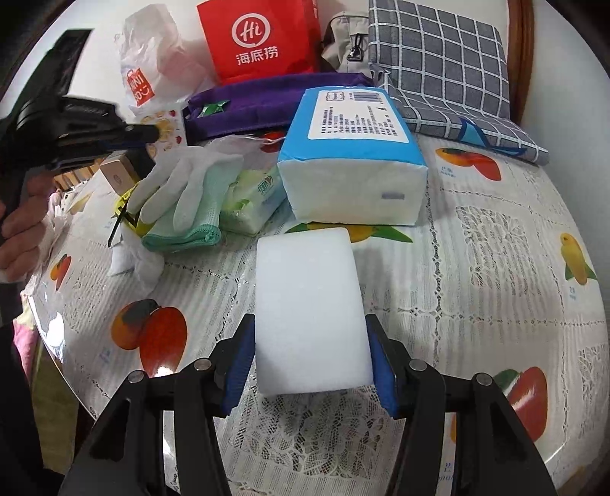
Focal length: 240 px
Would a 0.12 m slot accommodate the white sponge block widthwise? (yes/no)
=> yes
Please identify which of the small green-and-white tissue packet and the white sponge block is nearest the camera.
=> the white sponge block
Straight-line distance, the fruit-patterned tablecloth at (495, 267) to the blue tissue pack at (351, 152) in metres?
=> 0.127 m
